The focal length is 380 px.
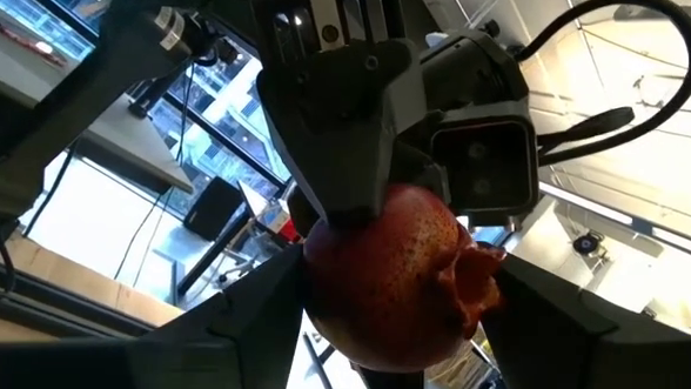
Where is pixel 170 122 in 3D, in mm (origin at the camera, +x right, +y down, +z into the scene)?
(-1532, -631, 3376)

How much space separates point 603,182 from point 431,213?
4.658m

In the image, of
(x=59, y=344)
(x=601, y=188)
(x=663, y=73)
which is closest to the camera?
(x=59, y=344)

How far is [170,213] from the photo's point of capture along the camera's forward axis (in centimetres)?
348.6

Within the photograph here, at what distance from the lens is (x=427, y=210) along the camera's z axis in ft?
0.297

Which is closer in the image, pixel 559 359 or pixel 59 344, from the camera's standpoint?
pixel 59 344

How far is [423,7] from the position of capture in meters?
3.860

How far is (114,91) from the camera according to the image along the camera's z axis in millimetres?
425

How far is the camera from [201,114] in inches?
136.16

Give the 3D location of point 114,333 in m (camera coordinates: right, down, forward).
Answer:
(-0.341, 0.205, 0.571)

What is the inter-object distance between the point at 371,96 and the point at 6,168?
468 millimetres

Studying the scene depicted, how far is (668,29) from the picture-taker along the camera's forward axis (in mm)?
2307

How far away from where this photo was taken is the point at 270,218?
2.295m

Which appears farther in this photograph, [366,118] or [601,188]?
[601,188]

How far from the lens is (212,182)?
3.370 metres

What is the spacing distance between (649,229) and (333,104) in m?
4.272

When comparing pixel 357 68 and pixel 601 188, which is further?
pixel 601 188

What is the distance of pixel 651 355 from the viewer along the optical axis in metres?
0.048

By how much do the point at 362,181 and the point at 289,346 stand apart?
0.042 meters

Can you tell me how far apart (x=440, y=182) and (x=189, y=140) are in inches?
142.28

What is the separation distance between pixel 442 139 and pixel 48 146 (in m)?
0.451

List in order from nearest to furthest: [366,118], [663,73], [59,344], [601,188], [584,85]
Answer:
[59,344], [366,118], [663,73], [584,85], [601,188]

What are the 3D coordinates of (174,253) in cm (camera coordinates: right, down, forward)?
(-129.7, 44.7, 292.9)
